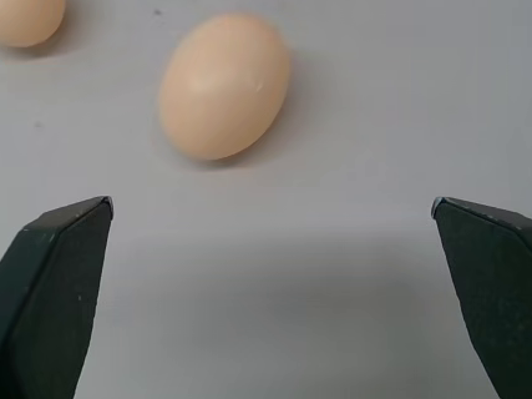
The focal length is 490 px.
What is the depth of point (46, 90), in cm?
18.8
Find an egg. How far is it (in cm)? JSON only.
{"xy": [228, 74], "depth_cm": 14.0}
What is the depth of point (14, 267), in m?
0.067
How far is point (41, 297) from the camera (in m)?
0.066
